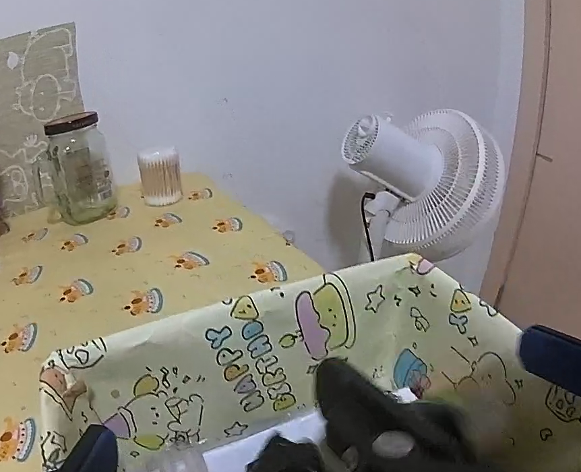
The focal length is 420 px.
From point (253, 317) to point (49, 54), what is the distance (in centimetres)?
53.7

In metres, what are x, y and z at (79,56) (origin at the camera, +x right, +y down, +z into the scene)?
(-0.290, -0.275, 0.508)

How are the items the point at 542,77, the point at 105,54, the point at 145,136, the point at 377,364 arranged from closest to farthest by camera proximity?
the point at 377,364, the point at 105,54, the point at 145,136, the point at 542,77

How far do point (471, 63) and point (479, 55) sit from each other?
0.040m

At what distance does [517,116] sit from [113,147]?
0.988 m

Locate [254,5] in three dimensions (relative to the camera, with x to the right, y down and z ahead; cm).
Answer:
(-4.7, -38.3, 60.8)

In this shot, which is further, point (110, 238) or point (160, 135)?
point (160, 135)

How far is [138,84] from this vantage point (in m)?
0.570

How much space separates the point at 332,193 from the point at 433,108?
321 millimetres

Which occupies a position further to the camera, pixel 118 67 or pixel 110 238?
pixel 118 67

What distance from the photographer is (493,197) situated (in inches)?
23.79

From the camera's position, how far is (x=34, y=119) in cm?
50.4

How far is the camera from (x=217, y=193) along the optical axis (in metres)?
0.569

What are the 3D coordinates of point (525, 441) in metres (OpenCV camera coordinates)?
(0.111, 0.086, 0.150)

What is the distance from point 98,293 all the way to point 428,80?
0.789 m

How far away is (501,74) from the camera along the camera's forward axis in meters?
0.921

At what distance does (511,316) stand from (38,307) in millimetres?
1224

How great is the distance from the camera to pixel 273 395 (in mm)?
195

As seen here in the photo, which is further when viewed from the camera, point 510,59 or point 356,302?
point 510,59

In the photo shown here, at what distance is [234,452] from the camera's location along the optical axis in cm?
19.1

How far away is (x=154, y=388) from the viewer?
161mm

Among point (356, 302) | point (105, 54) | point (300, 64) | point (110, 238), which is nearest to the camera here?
point (356, 302)

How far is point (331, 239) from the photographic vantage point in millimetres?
881
